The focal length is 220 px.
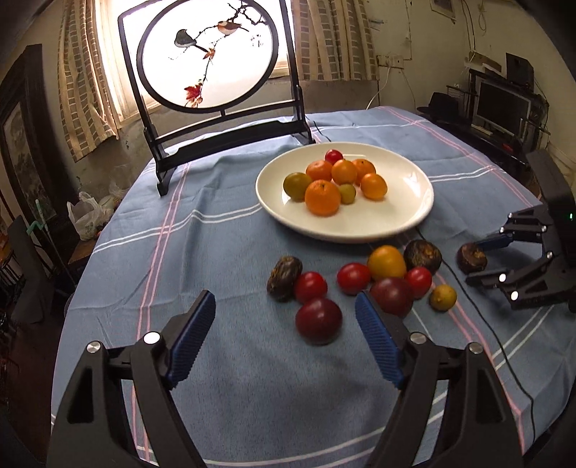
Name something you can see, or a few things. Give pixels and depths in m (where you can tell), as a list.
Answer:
- yellow tomato [386,262]: 0.185 m
- blue striped cloth [234,359]: 0.165 m
- thin black cable [481,315]
- white plate [406,212]: 0.257 m
- dark red plum [318,320]: 0.155 m
- black-framed round bird screen [208,57]: 0.319 m

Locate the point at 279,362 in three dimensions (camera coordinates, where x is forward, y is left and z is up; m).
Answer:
(0.160, 0.004, -0.103)

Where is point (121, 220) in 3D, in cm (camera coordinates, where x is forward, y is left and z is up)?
(34.7, 31.9, 3.1)

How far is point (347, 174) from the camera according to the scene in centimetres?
28.4

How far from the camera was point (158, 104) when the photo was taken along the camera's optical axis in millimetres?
864

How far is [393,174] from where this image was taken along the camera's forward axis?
327 mm

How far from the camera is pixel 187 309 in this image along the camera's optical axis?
200 mm

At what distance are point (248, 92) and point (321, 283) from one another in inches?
16.55

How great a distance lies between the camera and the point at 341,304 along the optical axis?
19.3cm

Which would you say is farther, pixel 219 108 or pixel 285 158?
pixel 219 108

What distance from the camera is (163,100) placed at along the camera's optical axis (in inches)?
13.41

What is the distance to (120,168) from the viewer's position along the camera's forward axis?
984mm

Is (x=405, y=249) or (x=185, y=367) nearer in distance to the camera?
(x=185, y=367)

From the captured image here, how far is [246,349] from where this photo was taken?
171 millimetres

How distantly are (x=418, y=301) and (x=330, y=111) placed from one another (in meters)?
1.188

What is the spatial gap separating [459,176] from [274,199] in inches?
14.20

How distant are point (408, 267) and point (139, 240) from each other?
37.3cm
